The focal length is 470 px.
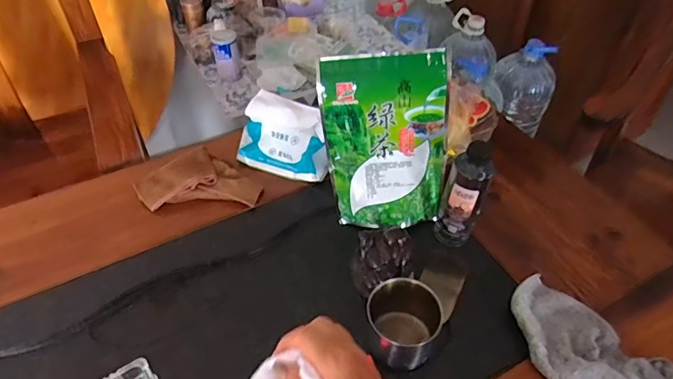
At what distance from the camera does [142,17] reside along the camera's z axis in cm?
144.9

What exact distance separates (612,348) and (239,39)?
1.155 metres

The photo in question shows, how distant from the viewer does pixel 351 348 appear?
1.166 feet

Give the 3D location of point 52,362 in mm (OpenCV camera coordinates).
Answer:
(-362, 220, 601)

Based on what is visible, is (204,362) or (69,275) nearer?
(204,362)

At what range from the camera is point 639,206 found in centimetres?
132.6

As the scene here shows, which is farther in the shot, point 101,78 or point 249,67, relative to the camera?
point 249,67

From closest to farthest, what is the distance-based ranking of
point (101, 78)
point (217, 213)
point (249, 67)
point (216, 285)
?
point (216, 285)
point (217, 213)
point (101, 78)
point (249, 67)

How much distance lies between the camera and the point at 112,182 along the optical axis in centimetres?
76.5

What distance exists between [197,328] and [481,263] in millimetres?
404

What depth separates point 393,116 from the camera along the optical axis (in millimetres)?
649

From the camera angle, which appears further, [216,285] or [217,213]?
[217,213]

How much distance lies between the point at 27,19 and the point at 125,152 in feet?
2.328

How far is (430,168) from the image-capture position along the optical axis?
0.700m

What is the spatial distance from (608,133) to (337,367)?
3.425 ft

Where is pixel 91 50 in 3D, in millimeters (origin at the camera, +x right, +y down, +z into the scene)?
(-618, -351, 1187)

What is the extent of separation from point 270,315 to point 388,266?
0.175 metres

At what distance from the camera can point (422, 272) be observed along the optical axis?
656 millimetres

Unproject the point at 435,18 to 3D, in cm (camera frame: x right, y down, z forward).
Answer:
(35.8, -62.0, 170.4)

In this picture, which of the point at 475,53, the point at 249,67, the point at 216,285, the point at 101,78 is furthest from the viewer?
the point at 475,53

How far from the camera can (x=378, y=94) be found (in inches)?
25.11

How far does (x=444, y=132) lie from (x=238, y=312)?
37.4 cm

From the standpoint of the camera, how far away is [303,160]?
2.543ft
